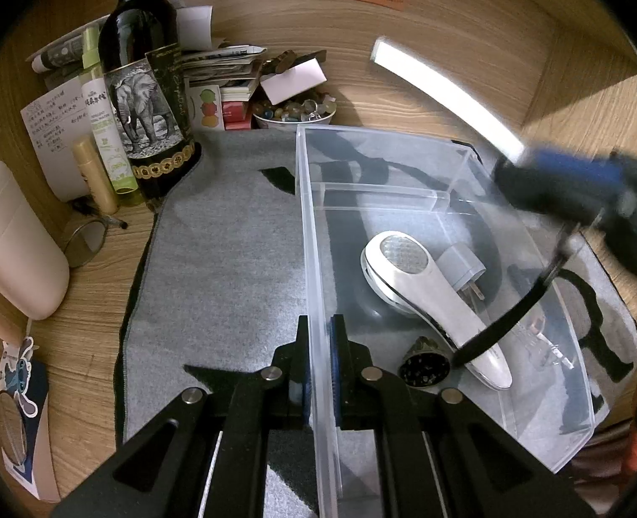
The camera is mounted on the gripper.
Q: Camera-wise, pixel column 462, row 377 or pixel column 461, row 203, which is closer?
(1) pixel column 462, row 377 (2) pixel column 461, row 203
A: (1)
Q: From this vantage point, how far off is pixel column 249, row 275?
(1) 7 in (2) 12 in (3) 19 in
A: (1)
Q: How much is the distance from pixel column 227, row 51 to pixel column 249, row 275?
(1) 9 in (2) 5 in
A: (1)
